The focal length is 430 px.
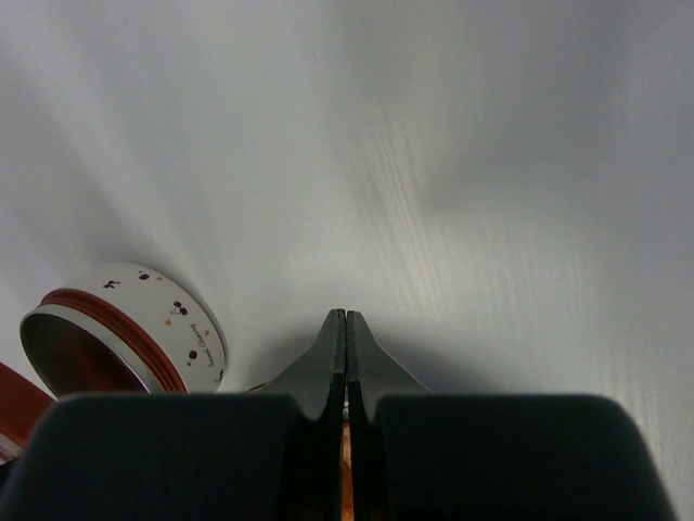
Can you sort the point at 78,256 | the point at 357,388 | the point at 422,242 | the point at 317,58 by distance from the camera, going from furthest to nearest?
1. the point at 78,256
2. the point at 422,242
3. the point at 317,58
4. the point at 357,388

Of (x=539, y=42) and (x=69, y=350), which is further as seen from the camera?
(x=69, y=350)

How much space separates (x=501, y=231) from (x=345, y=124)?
0.241ft

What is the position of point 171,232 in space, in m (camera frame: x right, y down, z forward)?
(-0.100, -0.018, 0.237)

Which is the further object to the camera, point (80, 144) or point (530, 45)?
point (80, 144)

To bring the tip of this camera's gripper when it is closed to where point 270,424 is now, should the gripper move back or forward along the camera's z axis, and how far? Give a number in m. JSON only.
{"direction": "back", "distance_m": 0.117}

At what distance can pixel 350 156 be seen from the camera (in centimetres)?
17.2

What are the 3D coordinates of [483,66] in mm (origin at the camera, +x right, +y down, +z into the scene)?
(43, -65, 138)

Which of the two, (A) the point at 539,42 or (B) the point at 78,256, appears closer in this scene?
(A) the point at 539,42

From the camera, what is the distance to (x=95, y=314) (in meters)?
0.219

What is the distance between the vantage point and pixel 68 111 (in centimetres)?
22.1

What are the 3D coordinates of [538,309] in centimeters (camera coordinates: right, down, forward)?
(7.7, 1.8, 17.3)

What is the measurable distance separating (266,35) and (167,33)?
48 mm

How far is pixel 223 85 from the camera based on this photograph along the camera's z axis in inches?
7.00

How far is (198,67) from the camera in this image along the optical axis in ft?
0.585

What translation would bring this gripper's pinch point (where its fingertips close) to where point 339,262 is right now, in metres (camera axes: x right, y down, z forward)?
(-0.004, -0.021, 0.051)

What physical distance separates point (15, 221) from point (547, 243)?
1.110ft

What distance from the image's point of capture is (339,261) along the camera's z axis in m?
0.200

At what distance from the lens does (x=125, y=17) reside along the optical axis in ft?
0.590

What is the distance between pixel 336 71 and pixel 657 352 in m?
0.163

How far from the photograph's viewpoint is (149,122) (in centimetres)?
20.3

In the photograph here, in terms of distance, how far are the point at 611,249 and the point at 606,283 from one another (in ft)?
0.047

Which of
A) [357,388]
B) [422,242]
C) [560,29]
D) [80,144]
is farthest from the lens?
[80,144]

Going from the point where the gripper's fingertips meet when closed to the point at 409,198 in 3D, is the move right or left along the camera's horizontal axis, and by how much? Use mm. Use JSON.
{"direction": "right", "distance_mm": 25}

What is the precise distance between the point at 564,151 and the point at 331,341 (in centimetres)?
10.0

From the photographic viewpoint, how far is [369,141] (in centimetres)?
16.5

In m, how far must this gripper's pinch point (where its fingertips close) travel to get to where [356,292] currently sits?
0.057
